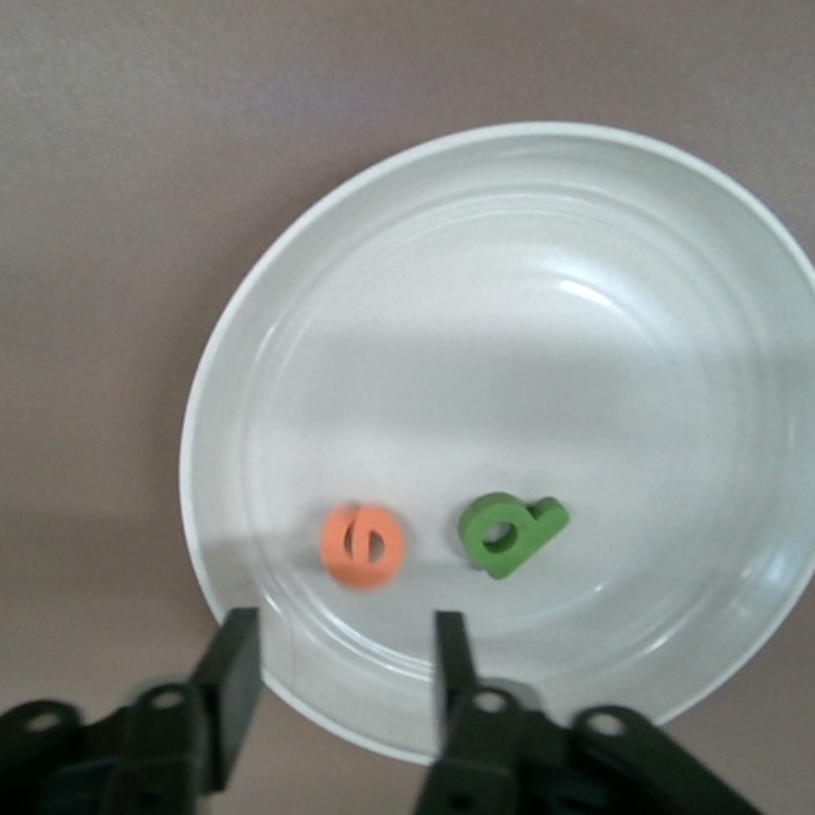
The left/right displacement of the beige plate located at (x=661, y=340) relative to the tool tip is nine centimetres right.
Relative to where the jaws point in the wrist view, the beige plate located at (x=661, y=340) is eight centimetres up.
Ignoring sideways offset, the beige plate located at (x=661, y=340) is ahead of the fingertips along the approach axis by five centimetres.
